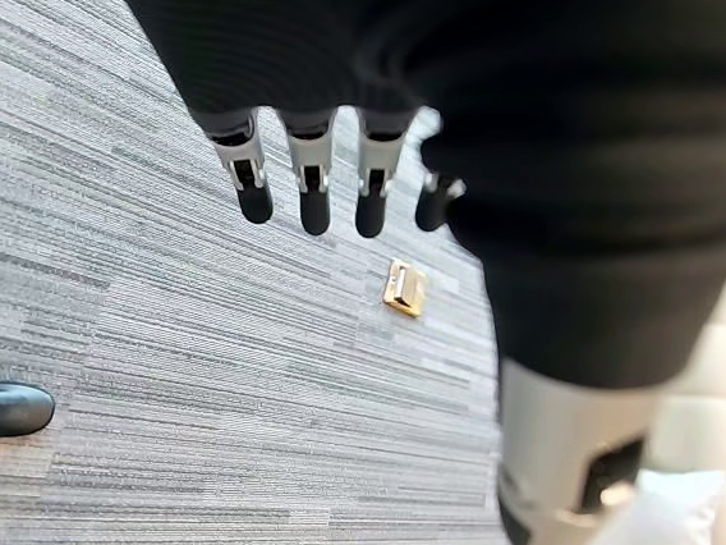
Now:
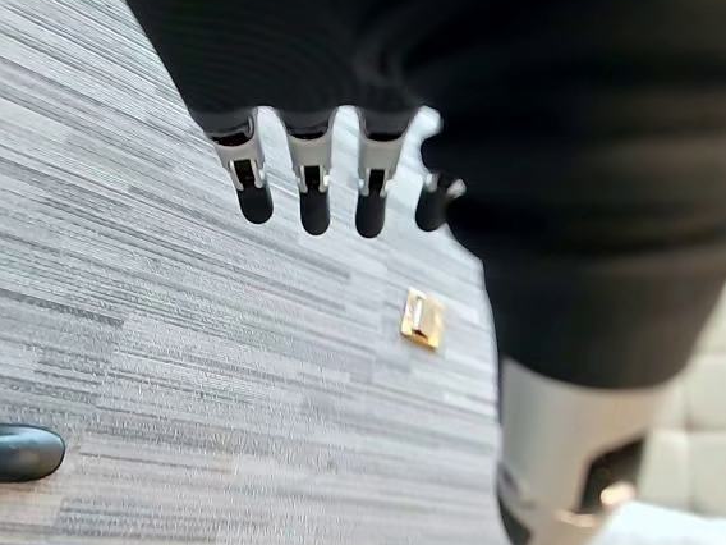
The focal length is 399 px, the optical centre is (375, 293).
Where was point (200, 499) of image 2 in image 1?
[188, 454]
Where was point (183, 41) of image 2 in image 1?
on the gripper
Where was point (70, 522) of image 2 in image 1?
[63, 474]
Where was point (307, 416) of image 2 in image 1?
[291, 377]
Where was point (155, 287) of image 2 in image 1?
[141, 250]
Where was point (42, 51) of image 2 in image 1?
[20, 3]
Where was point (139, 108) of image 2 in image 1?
[123, 65]
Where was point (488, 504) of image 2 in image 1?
[461, 462]
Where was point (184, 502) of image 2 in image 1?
[174, 456]
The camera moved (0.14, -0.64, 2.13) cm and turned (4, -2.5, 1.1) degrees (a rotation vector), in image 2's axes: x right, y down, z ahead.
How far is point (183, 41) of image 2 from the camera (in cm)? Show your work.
In image 1: it moves with the camera, so can't triangulate
Estimated depth ≈ 7.3 cm
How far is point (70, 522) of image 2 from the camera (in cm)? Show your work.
In image 1: (63, 474)
Lens distortion: small
Without the rotation = (63, 474) rotated by (-4, 2.5, -1.1) degrees = (84, 508)
Parallax in x = 84 - 70 = 14 px
Pixels from centre = 84 - 375 = -291 px
Depth = (focal length × move right - pixels from centre × move ahead) / parallax = (399 × 0.14 - (-291) × 2.13) / 14 = (55.86 - (-619.83)) / 14 = 675.69 / 14 = 48.3 cm
